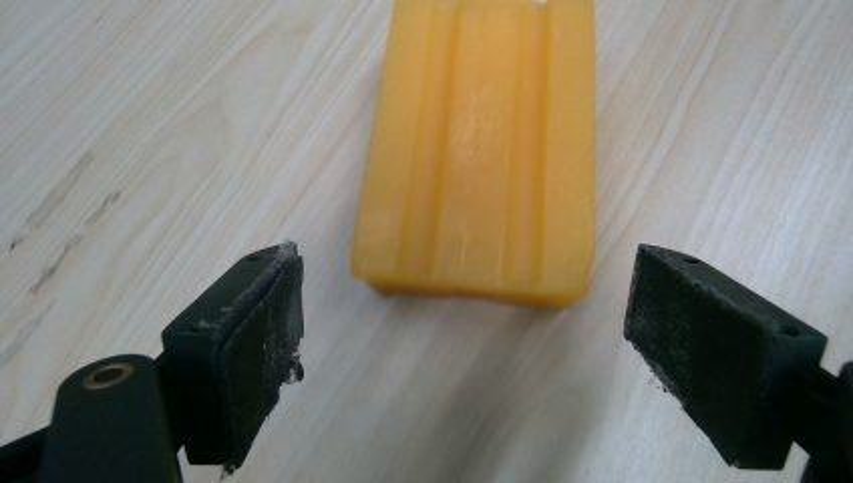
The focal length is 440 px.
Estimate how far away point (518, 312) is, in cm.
14.8
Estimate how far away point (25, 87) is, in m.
0.209
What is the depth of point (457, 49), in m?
0.147
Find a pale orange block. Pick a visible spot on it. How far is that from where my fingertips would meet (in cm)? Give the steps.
Where the fingertips would meet: pixel (466, 266), depth ≈ 11.2 cm
Pale orange block: pixel (475, 226), depth ≈ 12.9 cm
Forward = object depth - fingertip depth = 12.9 - 11.2 = 1.7 cm
Right of the fingertips ≈ 0.4 cm
Down from the fingertips ≈ -1.1 cm
Total distance = √(forward² + right² + down²) = √(1.7² + 0.4² + (-1.1)²) = 2.1 cm
